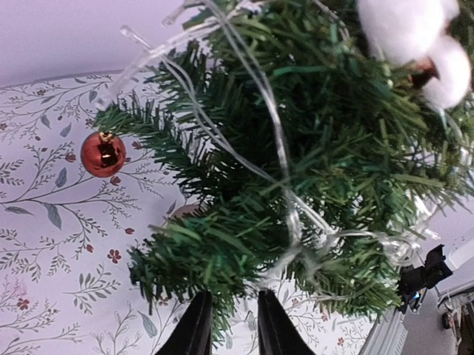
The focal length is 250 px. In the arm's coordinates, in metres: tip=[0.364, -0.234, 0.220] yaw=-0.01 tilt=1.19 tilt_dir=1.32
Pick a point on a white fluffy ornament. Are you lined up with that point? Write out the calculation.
White fluffy ornament: pixel (445, 92)
Where the gripper would land if it went straight down: (140, 322)
Gap right in the picture ~ 0.020 m
Gap up in the picture ~ 0.039 m
Picture right, in the arm's axes = (cos(yaw), sin(yaw)) = (cos(-0.01), sin(-0.01)) = (1.000, -0.010)
Picture up, in the arm's axes = (-sin(yaw), cos(yaw)) = (0.010, 1.000)
Move = gap right * picture right + gap up * picture up = 0.020 * (1.000, -0.010) + 0.039 * (0.010, 1.000) = (0.020, 0.039) m
Goal = tip + move = (0.364, -0.234) + (0.020, 0.039) = (0.384, -0.195) m
Length of the move = sqrt(0.020**2 + 0.039**2) = 0.044 m
Lined up (within 0.02 m)? 0.044 >= 0.02, so no
